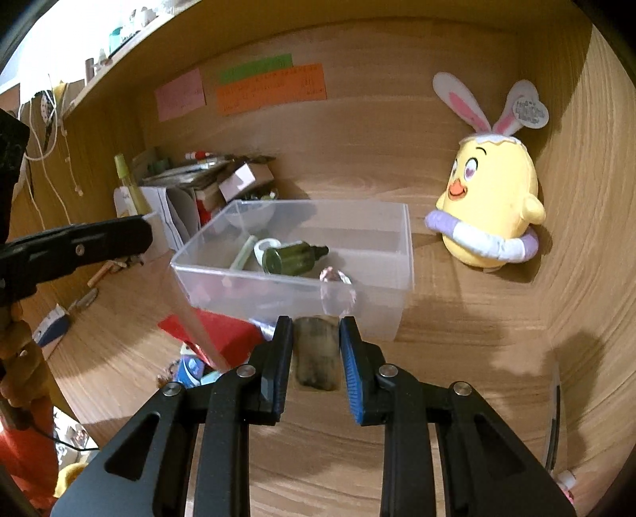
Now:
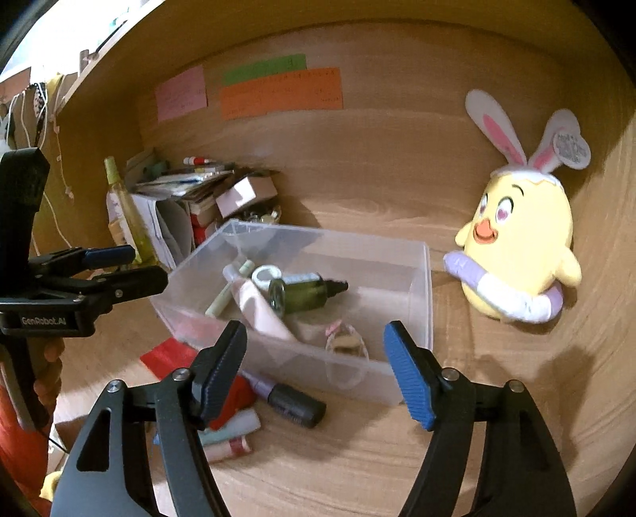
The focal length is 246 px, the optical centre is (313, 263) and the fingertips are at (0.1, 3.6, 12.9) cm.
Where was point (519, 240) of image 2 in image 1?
[486, 192]
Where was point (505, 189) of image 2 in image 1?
[470, 151]
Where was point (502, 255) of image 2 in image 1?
[473, 206]
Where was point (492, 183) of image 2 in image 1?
[460, 149]
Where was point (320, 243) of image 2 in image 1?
[313, 216]
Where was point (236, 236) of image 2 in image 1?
[240, 215]
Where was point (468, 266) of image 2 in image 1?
[443, 218]
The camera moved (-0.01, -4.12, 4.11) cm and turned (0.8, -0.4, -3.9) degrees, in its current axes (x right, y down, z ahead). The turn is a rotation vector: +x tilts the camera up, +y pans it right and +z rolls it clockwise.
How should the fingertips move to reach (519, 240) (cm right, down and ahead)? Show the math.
Same point in image 1: (486, 192)
Lens distortion: too large to triangulate
Estimated depth ≈ 17.3 cm
Right of the camera ≈ 19.8 cm
Down from the camera ≈ -2.2 cm
Offset = (right, down, depth) - fingertips = (19.8, -2.2, 17.3) - (0.1, 3.6, 12.9) = (19.7, -5.8, 4.4) cm
Would the fingertips close on that exact spot? no
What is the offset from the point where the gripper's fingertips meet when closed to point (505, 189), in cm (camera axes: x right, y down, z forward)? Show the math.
Same point in image 1: (470, 151)
Lens distortion: too large to triangulate
Estimated depth ≈ 19.0 cm
Right of the camera ≈ 20.1 cm
Down from the camera ≈ -7.8 cm
Offset = (right, down, depth) - fingertips = (20.1, -7.8, 19.0) - (0.1, 3.6, 12.9) = (20.0, -11.4, 6.1) cm
Would the fingertips close on that exact spot? no
